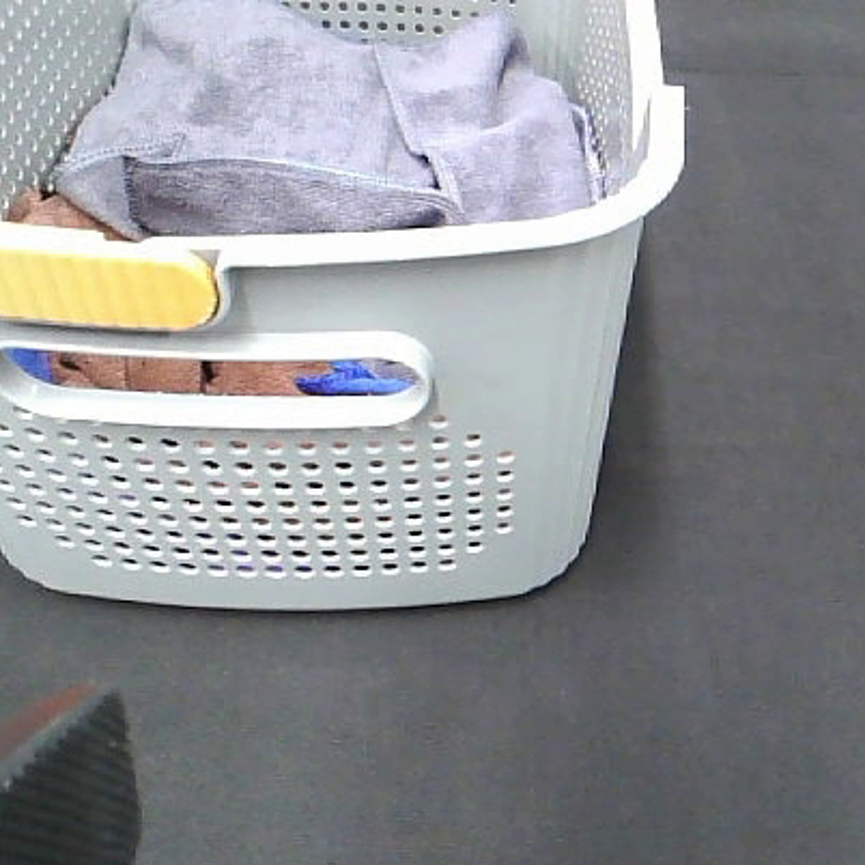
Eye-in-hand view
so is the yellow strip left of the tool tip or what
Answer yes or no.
Yes.
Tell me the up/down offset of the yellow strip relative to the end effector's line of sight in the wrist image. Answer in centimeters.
2.4 up
